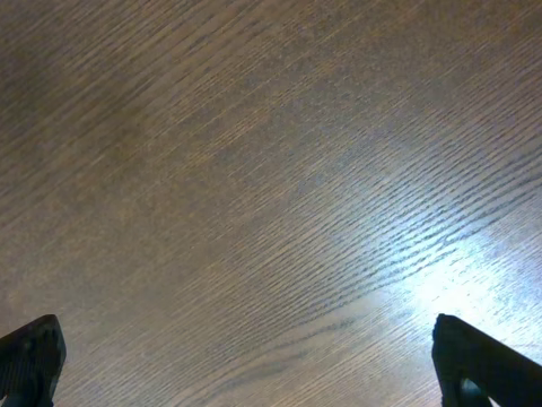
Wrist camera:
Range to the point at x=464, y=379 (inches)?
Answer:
Roughly 3.3 inches
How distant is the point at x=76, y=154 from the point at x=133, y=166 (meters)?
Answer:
Roughly 0.031 meters
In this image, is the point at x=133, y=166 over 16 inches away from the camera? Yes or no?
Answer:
No
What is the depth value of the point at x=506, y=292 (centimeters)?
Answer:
Roughly 24.4 centimeters
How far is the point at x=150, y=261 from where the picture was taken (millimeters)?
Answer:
Roughly 206 millimeters
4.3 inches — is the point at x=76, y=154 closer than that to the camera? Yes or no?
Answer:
No
